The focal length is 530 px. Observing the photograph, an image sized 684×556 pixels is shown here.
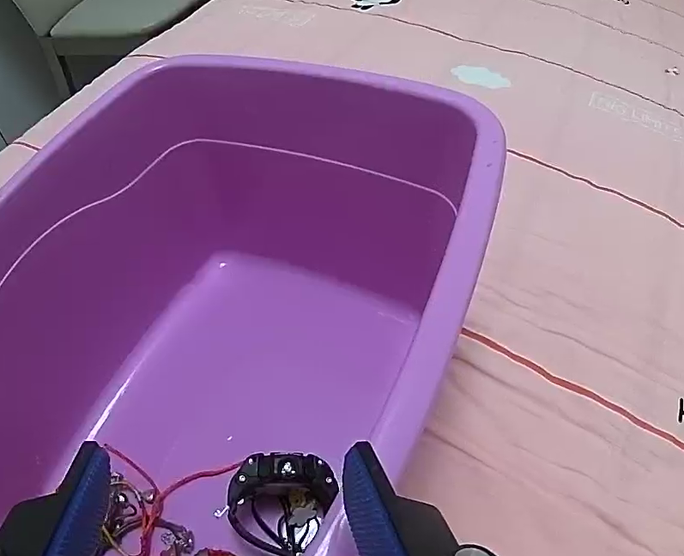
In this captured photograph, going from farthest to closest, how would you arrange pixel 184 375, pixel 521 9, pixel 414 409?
pixel 521 9
pixel 184 375
pixel 414 409

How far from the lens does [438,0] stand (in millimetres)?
821

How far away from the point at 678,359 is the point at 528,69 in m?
0.45

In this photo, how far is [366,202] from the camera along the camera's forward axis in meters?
0.36

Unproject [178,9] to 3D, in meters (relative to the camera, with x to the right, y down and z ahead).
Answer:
(-0.313, -0.582, 0.980)

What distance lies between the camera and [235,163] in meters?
0.38

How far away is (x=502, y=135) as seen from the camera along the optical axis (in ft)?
0.86

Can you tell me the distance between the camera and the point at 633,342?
0.39 metres

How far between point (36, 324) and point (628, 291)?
0.47 metres

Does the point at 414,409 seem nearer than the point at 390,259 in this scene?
Yes

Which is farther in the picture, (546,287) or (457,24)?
(457,24)

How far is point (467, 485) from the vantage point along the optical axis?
1.064 ft

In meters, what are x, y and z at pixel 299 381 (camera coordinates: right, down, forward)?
(-0.031, 0.075, 0.380)

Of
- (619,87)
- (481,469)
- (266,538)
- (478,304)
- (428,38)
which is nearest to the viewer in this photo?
(266,538)

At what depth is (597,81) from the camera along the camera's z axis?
2.142ft

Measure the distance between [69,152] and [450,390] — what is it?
0.30 metres

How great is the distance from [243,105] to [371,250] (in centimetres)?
13.7

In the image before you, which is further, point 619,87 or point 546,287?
point 619,87

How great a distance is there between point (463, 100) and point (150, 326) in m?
0.29

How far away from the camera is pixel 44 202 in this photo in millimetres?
281

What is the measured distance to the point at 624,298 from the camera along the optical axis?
1.386 feet

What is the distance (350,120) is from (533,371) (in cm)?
22.4

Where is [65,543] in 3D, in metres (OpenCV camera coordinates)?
(-0.049, 0.048, 0.077)
